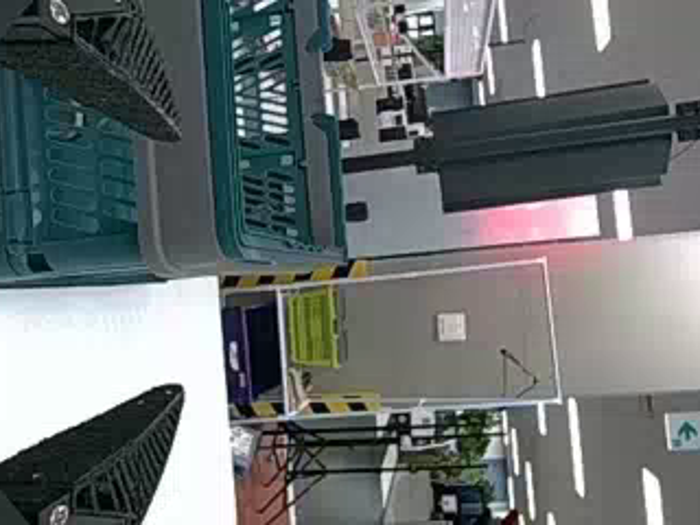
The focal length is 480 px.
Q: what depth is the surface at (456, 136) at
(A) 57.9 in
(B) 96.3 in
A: A
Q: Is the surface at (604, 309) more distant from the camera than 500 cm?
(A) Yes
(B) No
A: B
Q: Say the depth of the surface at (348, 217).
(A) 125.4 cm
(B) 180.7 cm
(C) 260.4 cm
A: B
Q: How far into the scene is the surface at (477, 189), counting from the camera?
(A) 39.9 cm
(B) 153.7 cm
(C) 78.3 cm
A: B
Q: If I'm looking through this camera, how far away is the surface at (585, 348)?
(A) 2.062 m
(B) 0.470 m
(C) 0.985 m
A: A
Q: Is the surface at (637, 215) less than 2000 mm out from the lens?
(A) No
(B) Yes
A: A
